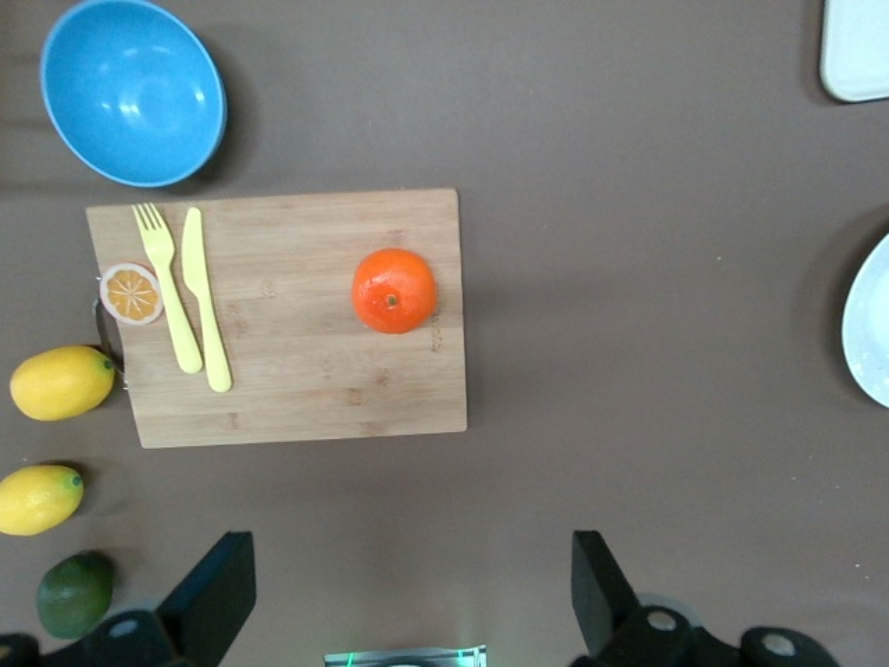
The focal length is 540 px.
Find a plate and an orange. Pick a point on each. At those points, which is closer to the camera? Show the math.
Plate: at (866, 316), depth ~ 52.1 cm
Orange: at (393, 285), depth ~ 44.5 cm
Comparison: 44.5 < 52.1
Answer: orange
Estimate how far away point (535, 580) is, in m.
0.614
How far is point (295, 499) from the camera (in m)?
0.573
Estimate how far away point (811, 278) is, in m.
0.527
